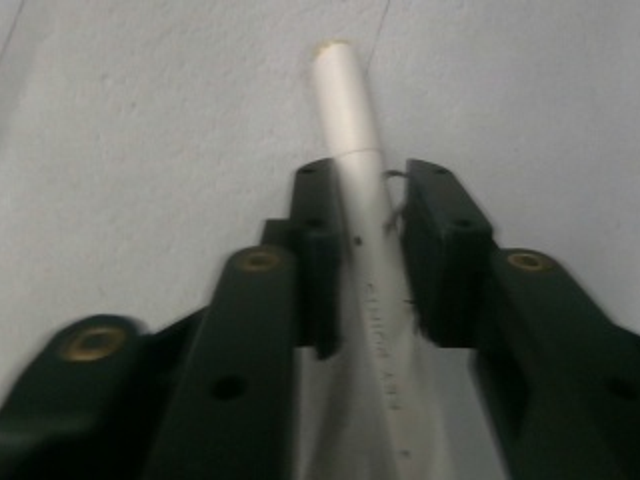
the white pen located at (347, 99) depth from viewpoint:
0.11 m
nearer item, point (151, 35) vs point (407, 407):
point (407, 407)
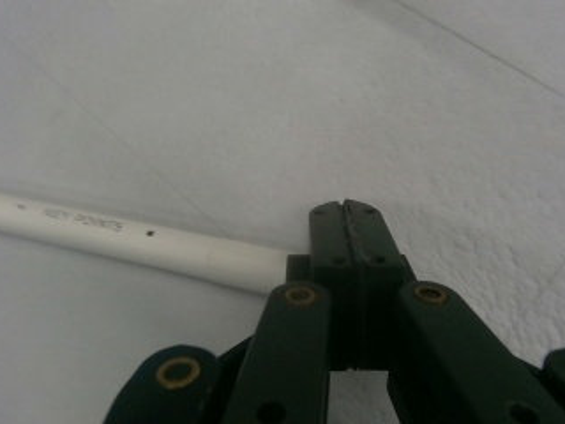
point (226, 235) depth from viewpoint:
0.12 m
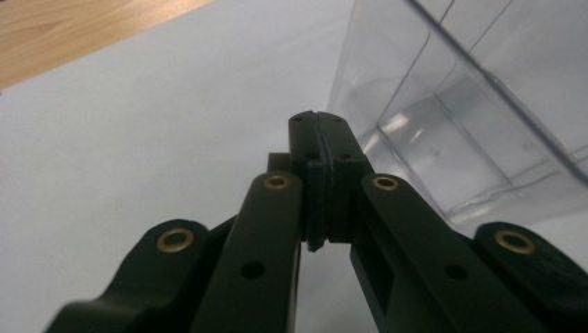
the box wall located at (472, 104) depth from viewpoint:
0.17 m
